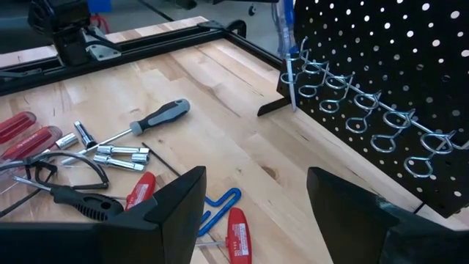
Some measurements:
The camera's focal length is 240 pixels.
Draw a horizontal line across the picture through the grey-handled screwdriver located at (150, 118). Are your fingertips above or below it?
below

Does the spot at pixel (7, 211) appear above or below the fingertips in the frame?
below

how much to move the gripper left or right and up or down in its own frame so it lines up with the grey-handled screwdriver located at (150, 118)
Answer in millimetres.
147 mm to the left, 55 mm down

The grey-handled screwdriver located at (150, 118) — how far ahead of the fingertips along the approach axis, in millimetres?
267 mm

